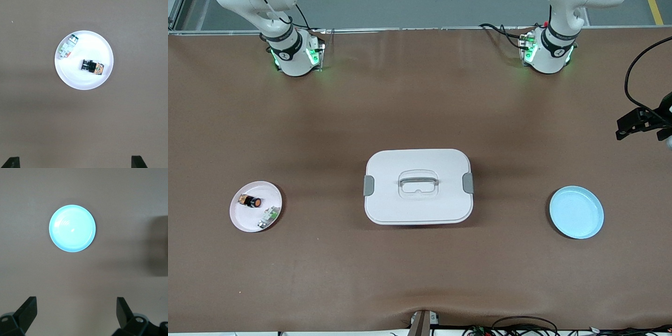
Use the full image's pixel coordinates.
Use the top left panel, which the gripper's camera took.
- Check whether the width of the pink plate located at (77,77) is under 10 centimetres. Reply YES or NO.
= NO
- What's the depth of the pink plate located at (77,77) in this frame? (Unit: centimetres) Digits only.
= 61.9
